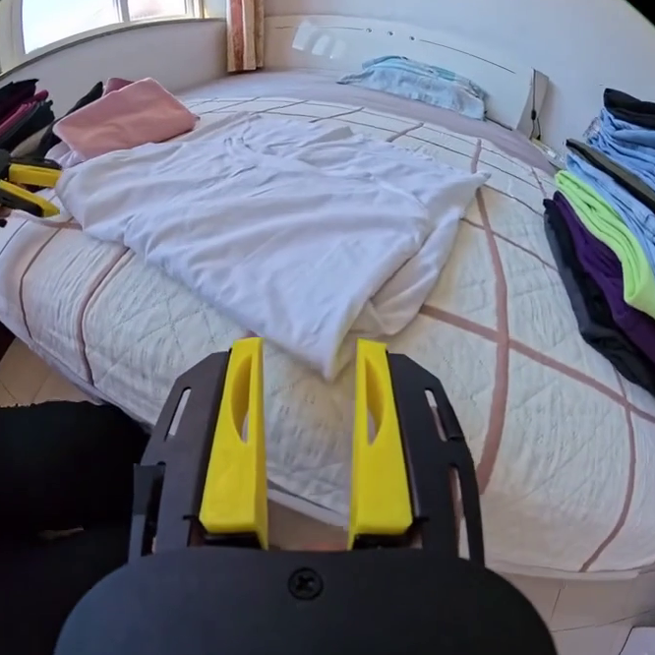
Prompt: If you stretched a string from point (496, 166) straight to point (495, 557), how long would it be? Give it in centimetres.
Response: 73.0 cm

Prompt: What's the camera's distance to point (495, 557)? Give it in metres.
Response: 0.148 m

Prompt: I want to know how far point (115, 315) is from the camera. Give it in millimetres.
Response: 195 mm

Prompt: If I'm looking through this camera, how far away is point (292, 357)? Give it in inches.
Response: 6.8 in

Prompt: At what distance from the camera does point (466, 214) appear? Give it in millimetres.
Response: 332 mm

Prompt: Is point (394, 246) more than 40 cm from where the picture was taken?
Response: No

